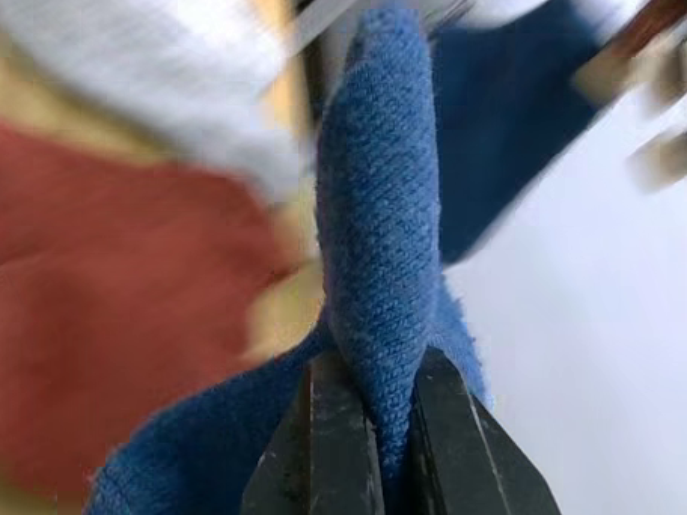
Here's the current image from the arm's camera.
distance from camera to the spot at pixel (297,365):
104 mm.
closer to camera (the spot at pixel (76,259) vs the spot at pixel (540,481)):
The spot at pixel (540,481).
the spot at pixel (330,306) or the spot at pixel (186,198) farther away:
The spot at pixel (186,198).
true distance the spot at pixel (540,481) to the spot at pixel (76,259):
188 mm.
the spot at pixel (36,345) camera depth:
189 mm.
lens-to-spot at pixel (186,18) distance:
329 mm.
